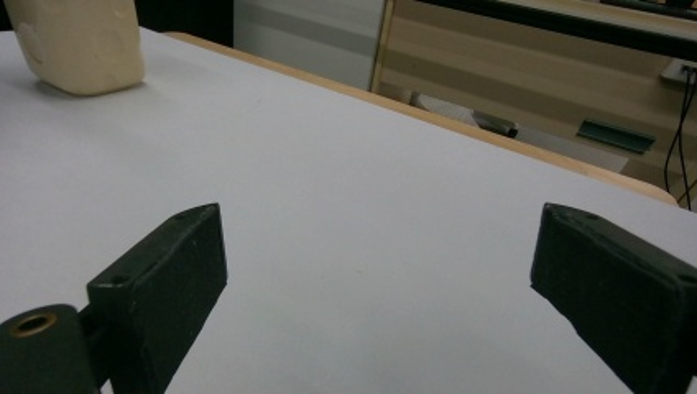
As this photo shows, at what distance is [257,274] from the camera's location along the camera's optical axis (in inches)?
7.67

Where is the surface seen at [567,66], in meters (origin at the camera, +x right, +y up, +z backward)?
(0.725, 0.429, -1.167)

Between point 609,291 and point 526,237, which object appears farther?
point 526,237

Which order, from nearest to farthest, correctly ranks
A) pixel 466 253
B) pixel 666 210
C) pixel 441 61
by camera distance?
pixel 466 253 < pixel 666 210 < pixel 441 61

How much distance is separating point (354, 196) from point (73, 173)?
19.5 cm

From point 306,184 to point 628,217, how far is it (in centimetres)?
27.5

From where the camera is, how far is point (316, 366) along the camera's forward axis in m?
0.157

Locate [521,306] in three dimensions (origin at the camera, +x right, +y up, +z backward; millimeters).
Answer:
(100, -63, -204)

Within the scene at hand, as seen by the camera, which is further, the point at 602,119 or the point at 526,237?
the point at 602,119

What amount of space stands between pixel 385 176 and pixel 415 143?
0.260 feet

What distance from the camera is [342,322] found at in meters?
0.178

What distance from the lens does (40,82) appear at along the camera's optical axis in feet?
1.148

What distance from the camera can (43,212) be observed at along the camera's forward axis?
0.685 feet

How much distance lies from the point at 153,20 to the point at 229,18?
34.8cm

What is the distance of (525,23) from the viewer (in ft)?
3.011

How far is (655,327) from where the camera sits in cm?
6.4

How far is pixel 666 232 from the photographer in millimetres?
293
